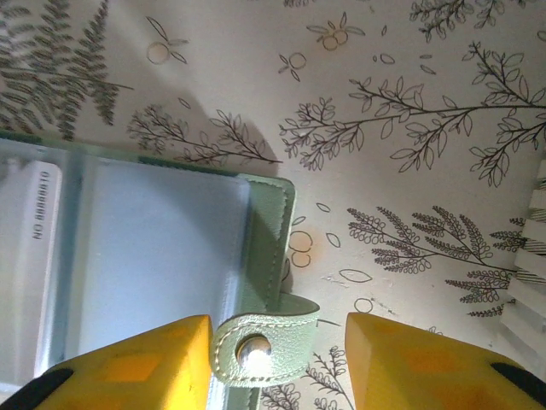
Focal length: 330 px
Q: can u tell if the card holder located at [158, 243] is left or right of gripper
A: left
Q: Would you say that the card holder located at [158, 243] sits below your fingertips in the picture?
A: no
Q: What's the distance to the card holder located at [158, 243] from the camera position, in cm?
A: approx. 11.5 cm
